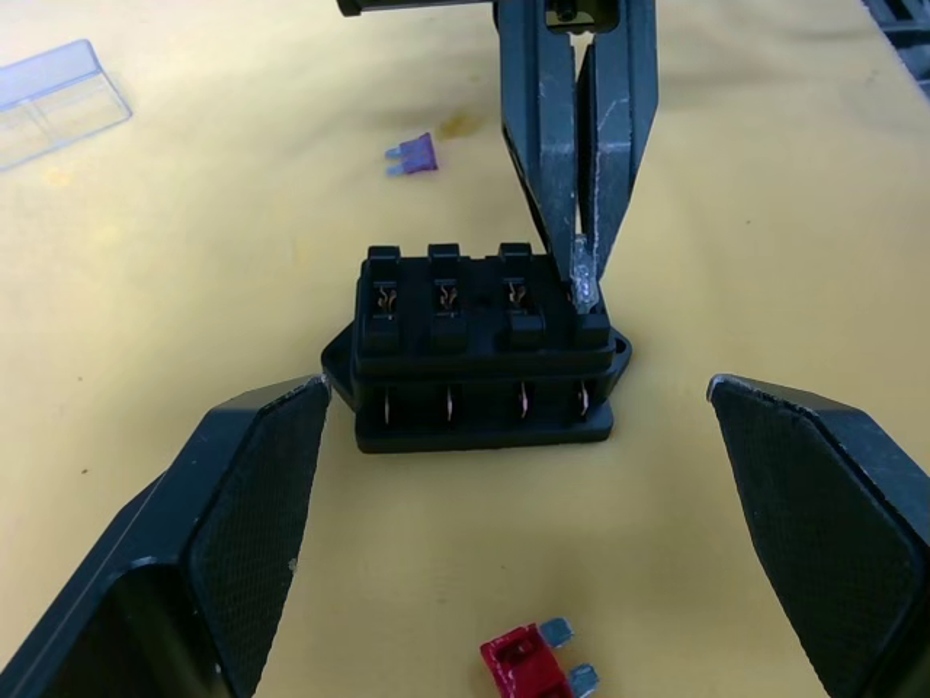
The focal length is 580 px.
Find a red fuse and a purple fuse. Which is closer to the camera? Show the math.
Red fuse: pixel (531, 662), depth ≈ 11.2 cm
Purple fuse: pixel (414, 154), depth ≈ 20.4 cm
Compare the depths: 11.2 < 20.4
Closer to the camera: red fuse
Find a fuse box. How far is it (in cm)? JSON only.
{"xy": [480, 351], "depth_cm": 13.0}
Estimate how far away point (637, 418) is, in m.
0.140
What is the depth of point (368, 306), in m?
0.135
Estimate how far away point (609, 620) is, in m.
0.114
